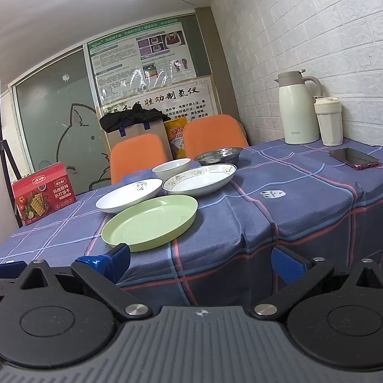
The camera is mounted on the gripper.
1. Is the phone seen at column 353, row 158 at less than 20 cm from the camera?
nope
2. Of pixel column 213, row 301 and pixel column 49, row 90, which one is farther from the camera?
pixel column 49, row 90
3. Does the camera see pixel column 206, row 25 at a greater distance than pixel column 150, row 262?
yep
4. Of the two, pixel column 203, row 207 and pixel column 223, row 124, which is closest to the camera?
pixel column 203, row 207
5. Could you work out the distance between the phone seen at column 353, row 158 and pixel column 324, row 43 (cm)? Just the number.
40.5
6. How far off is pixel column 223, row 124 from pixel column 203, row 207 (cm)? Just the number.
95.5
